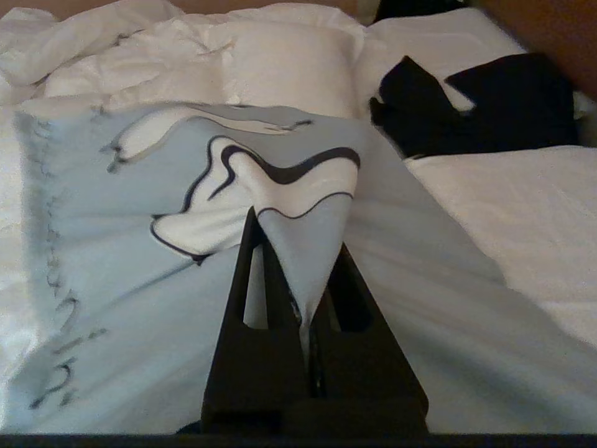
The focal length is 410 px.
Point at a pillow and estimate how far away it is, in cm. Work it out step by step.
Position in the image: (287, 61)
Opposite edges: (223, 58), (350, 74)
Span in pixels = sqrt((350 - 223)^2 + (74 - 58)^2) = 128 px
Real span ≈ 35.1 cm
Distance = focal length * real span / span in pixels = 410 * 35.1 / 128 = 112.4 cm
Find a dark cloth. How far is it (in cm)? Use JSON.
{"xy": [520, 119], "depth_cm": 93.5}
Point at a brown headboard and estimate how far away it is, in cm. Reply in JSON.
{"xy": [594, 35], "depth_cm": 87.9}
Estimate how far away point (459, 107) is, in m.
1.009
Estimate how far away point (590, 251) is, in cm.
63.9
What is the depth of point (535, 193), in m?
0.739
